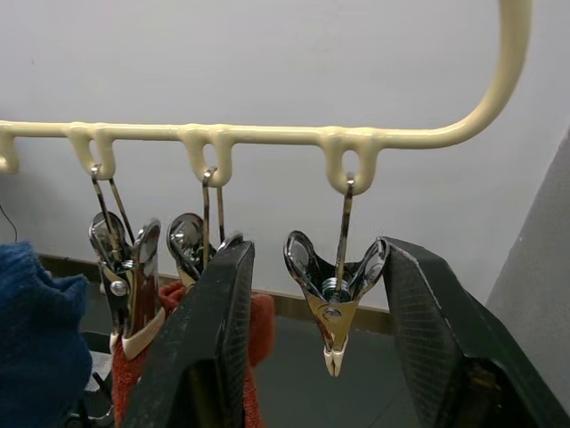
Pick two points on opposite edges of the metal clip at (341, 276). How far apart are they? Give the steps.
True size ≈ 2.6 cm
Edge pixels: (303, 292), (384, 260)
Size in pixels = √((384 − 303)² + (292 − 260)²) = 87 px
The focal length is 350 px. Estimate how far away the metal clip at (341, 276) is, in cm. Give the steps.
Depth = focal length × true size / size in pixels = 350 × 2.6 / 87 = 10.5 cm
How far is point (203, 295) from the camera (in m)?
0.072
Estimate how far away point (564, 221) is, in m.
0.600
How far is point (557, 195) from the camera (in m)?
0.622
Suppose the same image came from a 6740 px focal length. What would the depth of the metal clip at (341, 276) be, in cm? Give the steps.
Depth = focal length × true size / size in pixels = 6740 × 2.6 / 87 = 201.4 cm
